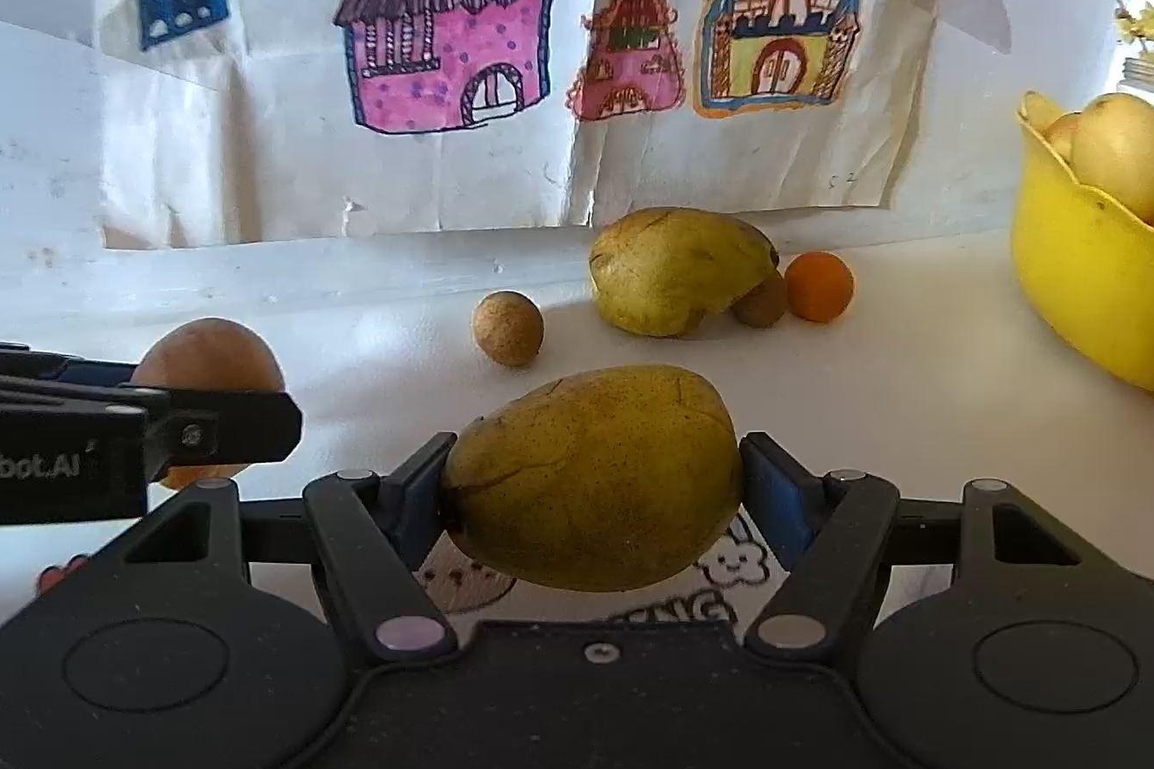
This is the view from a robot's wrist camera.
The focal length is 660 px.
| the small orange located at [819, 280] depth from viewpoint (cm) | 28.2 |
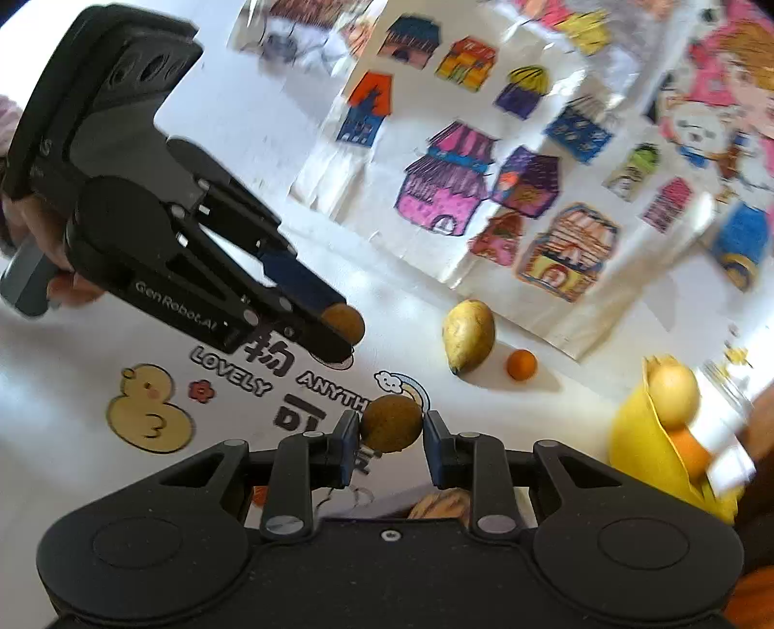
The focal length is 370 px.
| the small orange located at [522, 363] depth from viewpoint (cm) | 35.7 |
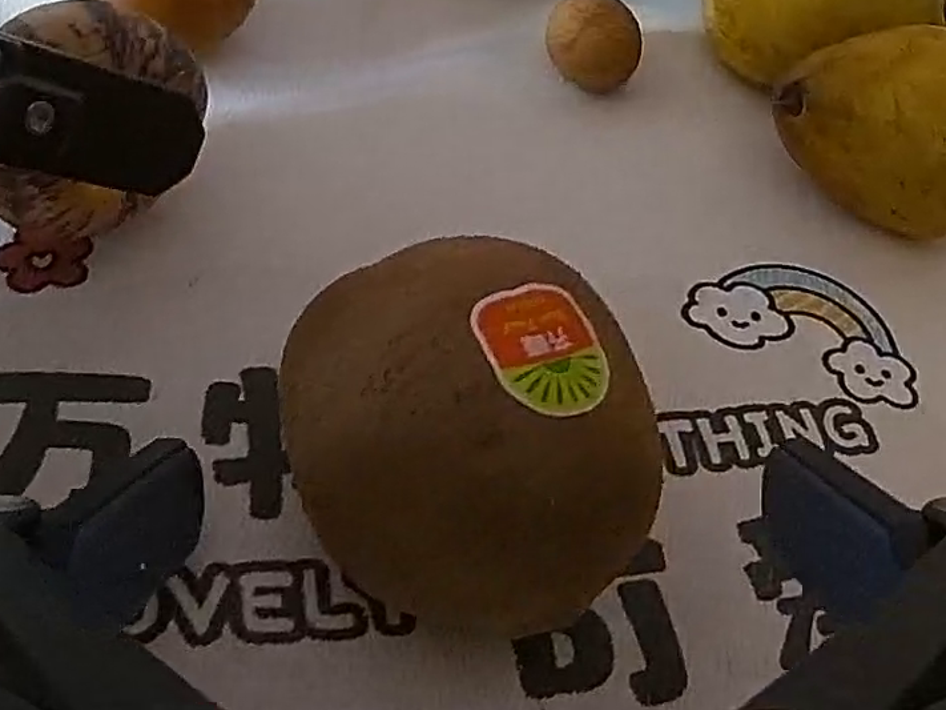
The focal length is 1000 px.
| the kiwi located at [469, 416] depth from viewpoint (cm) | 13.3 |
